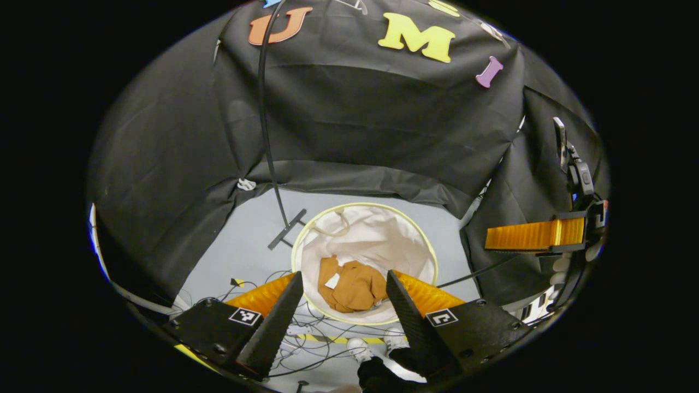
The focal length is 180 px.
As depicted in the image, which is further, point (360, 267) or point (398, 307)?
point (360, 267)

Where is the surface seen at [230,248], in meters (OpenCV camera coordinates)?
(-0.739, 0.331, 0.833)

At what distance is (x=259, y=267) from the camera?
79.3 centimetres

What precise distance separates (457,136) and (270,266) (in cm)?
127.2

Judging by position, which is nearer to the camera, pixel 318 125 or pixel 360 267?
pixel 360 267

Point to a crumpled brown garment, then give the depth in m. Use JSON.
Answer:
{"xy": [352, 285], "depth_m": 0.566}

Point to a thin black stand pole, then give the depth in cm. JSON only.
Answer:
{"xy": [265, 120], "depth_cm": 37.6}

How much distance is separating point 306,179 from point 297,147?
24.5 centimetres

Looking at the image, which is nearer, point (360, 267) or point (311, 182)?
point (360, 267)

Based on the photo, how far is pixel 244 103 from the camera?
2.078ft

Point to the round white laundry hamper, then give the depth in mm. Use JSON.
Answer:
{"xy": [407, 240], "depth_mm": 496}

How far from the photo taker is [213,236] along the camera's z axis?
0.859 m

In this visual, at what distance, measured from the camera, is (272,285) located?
0.111m

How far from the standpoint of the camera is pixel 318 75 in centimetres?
55.3

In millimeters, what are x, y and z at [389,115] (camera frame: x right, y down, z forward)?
(166, -443, 723)

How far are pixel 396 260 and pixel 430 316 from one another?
1.777ft

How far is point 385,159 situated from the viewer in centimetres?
93.6

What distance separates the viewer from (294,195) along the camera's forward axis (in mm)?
1073

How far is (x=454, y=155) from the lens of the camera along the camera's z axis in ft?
2.809

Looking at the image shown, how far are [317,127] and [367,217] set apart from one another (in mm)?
567
